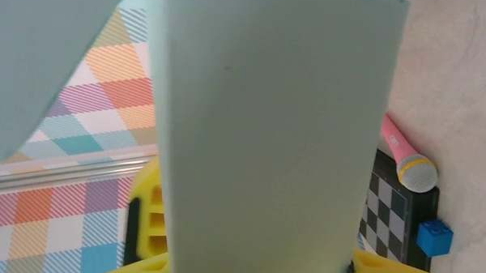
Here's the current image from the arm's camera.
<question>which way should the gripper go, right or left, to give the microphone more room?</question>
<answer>left</answer>
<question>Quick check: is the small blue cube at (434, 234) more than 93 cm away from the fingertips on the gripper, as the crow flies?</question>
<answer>No</answer>
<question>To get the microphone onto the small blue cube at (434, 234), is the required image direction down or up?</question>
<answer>down</answer>
